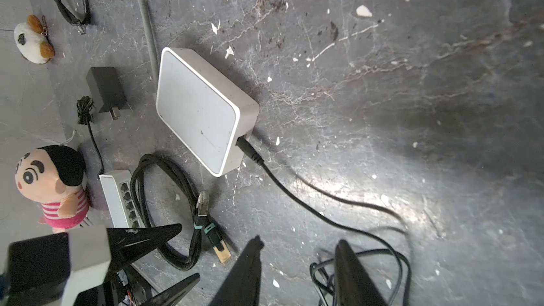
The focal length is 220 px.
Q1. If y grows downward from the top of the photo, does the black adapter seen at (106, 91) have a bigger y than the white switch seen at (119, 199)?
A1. No.

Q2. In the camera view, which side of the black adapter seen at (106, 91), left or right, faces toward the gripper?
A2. Right.

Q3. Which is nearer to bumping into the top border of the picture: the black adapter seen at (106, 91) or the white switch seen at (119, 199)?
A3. The black adapter.

